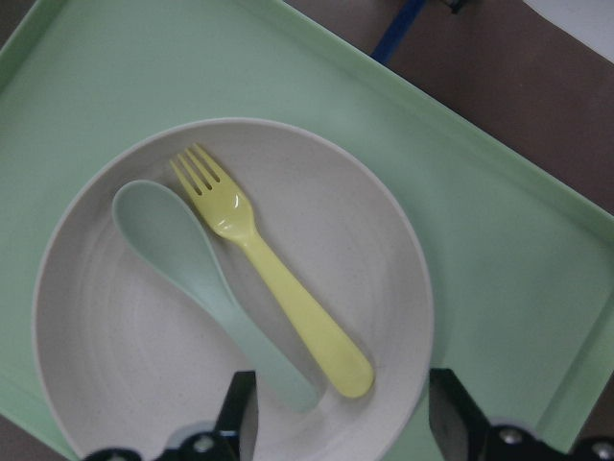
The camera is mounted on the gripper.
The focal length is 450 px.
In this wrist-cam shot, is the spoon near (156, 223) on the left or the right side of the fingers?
From what I can see, left.
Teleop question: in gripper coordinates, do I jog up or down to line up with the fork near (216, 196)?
The gripper should go up.
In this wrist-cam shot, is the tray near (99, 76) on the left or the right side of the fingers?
From what I can see, left.
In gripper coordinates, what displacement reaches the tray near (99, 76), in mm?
It's 132 mm left, 136 mm up and 106 mm forward.
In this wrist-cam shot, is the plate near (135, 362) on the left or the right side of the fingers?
From what I can see, left.
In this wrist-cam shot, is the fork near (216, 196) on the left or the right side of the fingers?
From what I can see, left.
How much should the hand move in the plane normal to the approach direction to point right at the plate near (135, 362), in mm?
Go 106 mm left and 21 mm down.
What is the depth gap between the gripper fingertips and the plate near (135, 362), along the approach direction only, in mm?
About 77 mm along the axis.
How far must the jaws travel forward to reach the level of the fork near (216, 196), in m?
The fork near (216, 196): 0.088 m.
